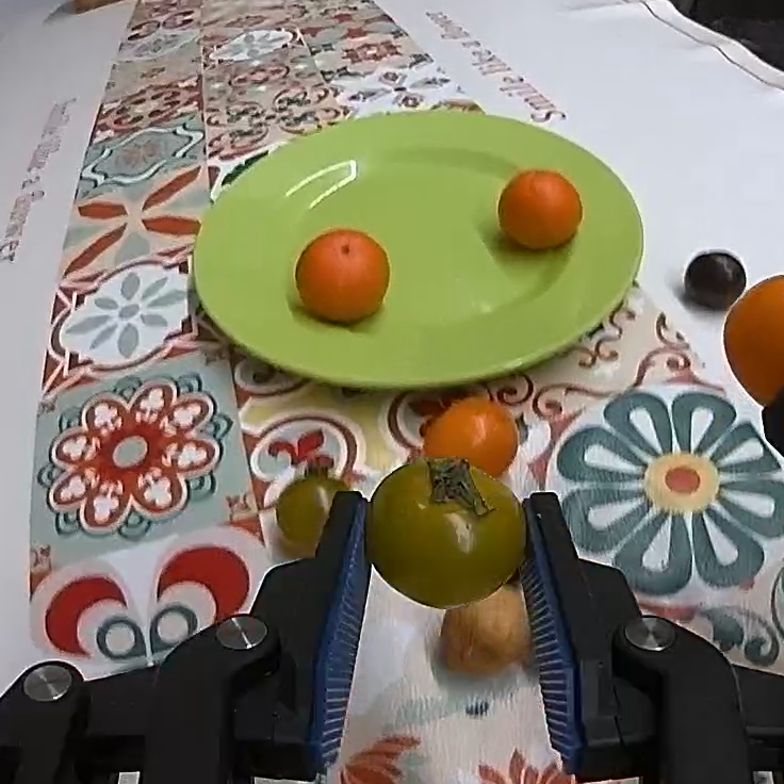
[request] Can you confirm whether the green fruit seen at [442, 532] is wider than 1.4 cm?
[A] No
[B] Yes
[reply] B
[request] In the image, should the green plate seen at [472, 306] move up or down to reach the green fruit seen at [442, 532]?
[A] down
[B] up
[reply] A
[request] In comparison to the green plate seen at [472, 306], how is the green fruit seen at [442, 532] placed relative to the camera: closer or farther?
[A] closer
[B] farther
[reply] A
